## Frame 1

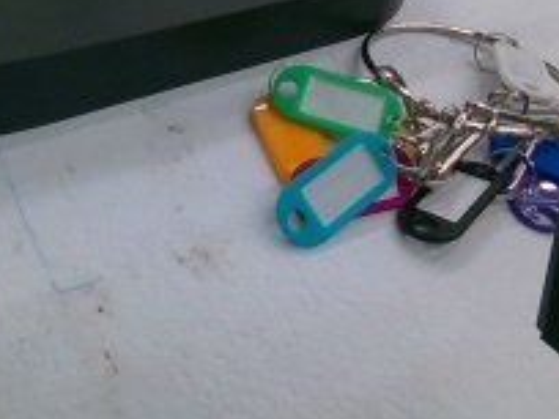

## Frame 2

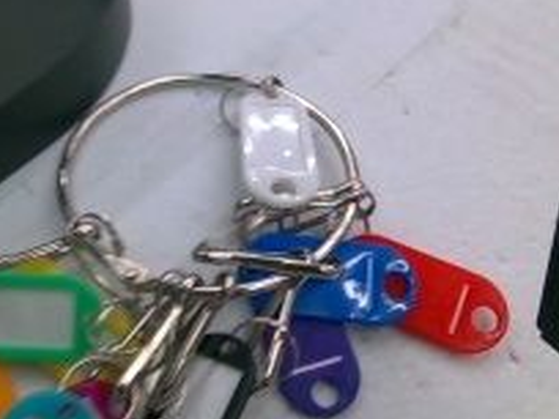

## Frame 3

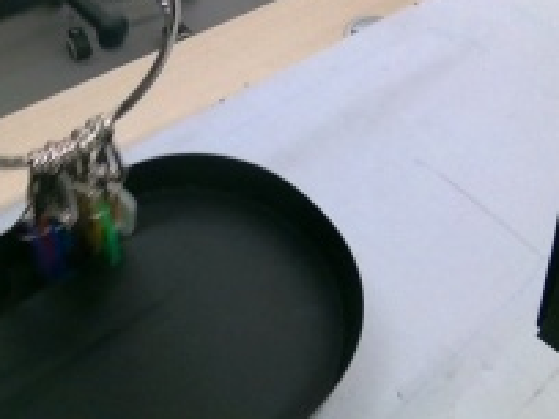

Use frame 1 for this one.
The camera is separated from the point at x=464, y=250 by 20.6 cm.
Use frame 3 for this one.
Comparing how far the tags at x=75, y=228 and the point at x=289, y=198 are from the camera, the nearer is the tags at x=75, y=228.
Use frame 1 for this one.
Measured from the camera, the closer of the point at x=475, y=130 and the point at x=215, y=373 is the point at x=215, y=373.
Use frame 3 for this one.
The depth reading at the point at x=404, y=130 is 40.4 cm.
